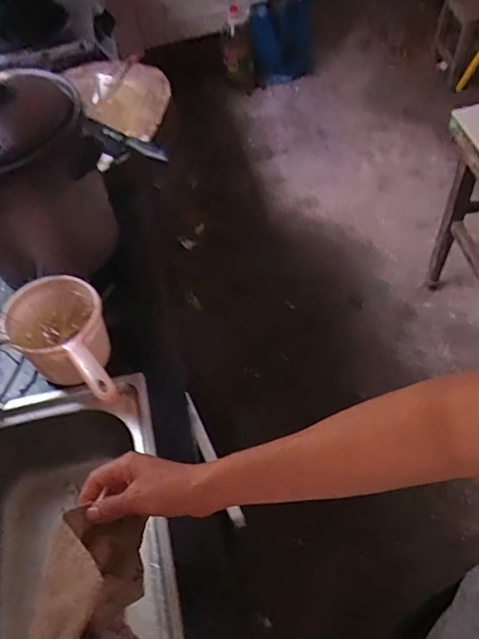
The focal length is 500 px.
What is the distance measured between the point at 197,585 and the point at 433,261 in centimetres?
118.0

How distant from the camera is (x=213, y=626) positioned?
116.1 centimetres

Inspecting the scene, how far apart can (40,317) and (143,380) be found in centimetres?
18.6

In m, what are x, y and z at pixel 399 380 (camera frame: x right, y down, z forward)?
(0.500, 0.205, 1.602)

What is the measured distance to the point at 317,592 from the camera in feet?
4.060

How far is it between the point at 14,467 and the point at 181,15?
6.470 ft

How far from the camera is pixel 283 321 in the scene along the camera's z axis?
5.674ft

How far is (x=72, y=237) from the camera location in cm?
87.7

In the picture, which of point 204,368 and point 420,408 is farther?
point 204,368

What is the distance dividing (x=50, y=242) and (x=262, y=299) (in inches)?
38.21

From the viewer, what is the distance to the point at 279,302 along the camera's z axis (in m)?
1.780

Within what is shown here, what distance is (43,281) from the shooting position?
823 millimetres

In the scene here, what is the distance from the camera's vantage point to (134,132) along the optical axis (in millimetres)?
1093

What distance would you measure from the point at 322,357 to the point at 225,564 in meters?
0.726

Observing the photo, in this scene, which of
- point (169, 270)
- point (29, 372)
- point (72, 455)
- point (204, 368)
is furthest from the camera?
point (169, 270)

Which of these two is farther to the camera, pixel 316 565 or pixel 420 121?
pixel 420 121

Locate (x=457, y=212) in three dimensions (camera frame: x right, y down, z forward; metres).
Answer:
(0.583, -0.266, 1.485)

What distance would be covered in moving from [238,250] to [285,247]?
0.173 meters

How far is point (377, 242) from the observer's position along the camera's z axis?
6.042 ft

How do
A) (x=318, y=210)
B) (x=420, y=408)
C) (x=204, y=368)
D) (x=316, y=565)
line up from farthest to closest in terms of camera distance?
(x=318, y=210)
(x=204, y=368)
(x=316, y=565)
(x=420, y=408)

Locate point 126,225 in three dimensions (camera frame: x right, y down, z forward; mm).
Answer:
(-400, -303, 1849)

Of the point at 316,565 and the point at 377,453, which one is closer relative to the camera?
the point at 377,453

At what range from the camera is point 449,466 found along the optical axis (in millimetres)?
388
